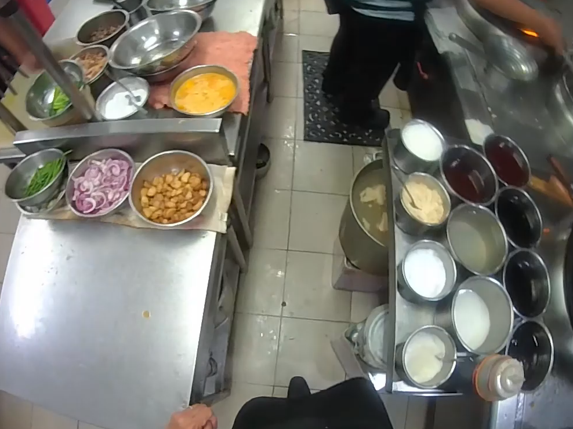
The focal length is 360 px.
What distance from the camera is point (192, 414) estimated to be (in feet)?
1.768

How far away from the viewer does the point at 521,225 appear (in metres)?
0.774

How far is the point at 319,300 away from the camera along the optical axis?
5.168ft

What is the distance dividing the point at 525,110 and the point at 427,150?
2.227 ft

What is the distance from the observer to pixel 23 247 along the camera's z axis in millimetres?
730

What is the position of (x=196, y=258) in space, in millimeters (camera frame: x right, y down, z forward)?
(-183, 89, 713)

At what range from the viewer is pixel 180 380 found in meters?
0.609

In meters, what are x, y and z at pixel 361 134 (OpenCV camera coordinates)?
(0.408, -0.440, 1.884)

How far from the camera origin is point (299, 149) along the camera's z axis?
1913mm

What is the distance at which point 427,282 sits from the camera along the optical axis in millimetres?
697

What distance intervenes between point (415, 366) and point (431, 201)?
14.19 inches

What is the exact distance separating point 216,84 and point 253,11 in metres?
0.409

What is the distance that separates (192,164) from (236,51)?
43.2 cm

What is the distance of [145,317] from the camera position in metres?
0.656

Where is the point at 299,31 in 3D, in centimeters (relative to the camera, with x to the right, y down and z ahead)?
(13.2, -136.3, 240.1)

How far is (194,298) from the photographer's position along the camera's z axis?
0.673m
